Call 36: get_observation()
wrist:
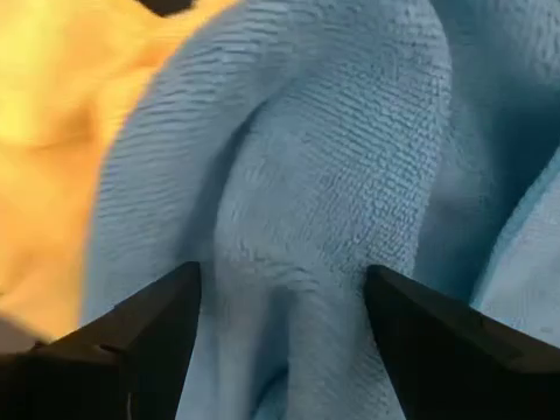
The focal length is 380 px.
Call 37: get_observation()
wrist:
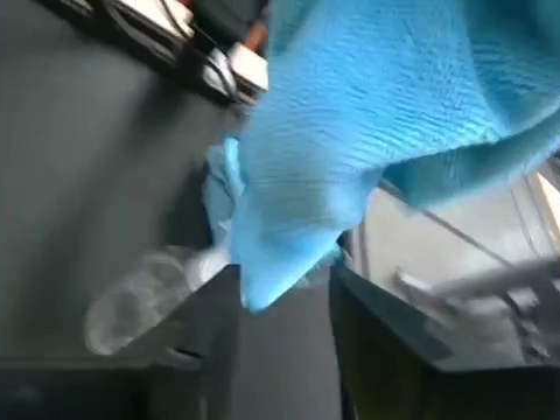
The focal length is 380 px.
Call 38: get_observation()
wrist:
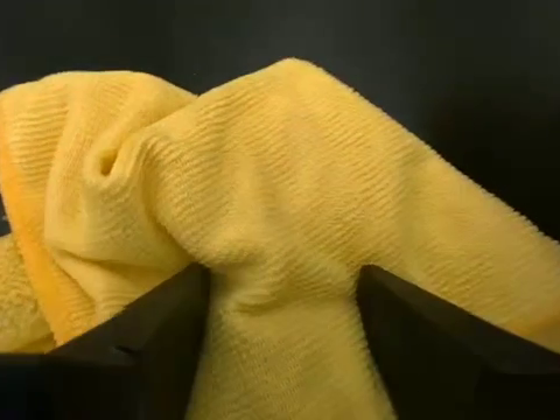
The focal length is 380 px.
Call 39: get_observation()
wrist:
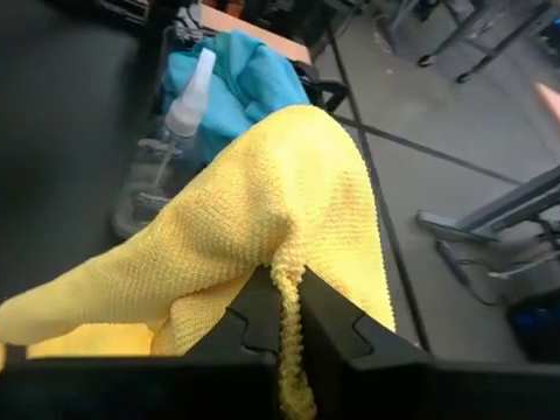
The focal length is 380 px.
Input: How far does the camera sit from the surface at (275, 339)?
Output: 63 mm
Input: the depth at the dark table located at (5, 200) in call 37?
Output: 382 mm
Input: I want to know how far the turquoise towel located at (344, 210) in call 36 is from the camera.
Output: 104 mm
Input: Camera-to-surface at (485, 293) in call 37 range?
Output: 2445 mm
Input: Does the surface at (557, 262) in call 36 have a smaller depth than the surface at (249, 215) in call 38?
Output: no
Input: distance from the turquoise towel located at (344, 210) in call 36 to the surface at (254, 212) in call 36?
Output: 24 mm
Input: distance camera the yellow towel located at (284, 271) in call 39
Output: 94 mm
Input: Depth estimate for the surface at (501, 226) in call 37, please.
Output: 3747 mm
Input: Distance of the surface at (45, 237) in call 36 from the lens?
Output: 140 mm
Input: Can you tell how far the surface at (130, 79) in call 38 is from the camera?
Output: 108 mm
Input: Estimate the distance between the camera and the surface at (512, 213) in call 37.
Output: 4121 mm
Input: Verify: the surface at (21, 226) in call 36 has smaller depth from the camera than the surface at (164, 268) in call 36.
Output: no
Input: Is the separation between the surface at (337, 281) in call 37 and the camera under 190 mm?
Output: yes
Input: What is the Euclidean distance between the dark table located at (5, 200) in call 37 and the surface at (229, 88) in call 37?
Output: 394 mm
